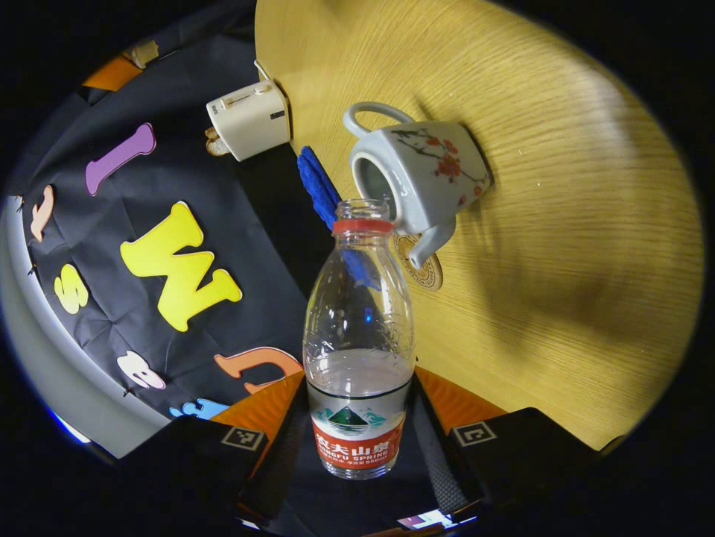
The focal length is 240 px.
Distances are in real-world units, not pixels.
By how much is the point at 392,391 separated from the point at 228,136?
0.48 meters

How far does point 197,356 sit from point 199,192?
57.9 centimetres

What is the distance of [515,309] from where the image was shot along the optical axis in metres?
0.18

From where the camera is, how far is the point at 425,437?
0.236ft

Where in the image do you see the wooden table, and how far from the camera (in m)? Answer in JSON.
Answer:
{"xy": [556, 224], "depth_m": 0.106}

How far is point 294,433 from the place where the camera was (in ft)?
0.25

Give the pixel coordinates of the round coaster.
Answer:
[427,269]

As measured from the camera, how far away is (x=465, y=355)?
0.34m

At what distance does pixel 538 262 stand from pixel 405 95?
0.619ft

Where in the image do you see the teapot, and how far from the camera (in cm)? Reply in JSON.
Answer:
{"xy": [423, 179], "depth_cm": 11.2}

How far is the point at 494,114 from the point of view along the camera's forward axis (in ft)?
0.32

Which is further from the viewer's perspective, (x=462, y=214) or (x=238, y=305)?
(x=238, y=305)

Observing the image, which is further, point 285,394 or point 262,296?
point 262,296

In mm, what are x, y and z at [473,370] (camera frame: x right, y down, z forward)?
(201, 200, 339)

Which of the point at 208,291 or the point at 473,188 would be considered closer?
the point at 473,188

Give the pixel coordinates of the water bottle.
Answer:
[360, 338]

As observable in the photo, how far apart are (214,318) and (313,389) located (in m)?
0.64

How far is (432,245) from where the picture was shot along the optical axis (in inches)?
6.29

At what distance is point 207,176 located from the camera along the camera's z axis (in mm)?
486

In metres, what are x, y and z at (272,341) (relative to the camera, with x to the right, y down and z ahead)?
(-0.250, 0.242, 0.634)

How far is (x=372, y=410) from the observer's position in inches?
3.46
